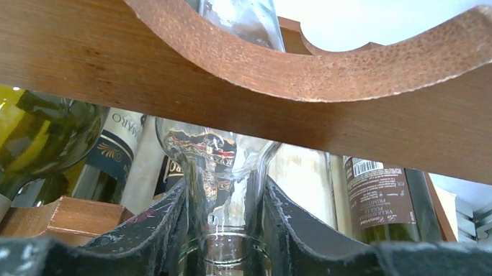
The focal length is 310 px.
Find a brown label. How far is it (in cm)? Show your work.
Pixel: (378, 188)
Endpoints: (349, 194), (407, 186)
Size in pixels = sqrt((407 - 349)**2 + (194 - 186)**2) = 59 px
Real size ~ 5.2 cm
Depth = focal length * real size / size in pixels = 310 * 5.2 / 59 = 27.3 cm
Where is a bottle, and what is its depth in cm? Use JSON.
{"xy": [16, 134], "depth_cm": 12.7}
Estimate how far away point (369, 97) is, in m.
0.062
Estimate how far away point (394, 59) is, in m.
0.066
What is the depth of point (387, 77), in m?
0.064
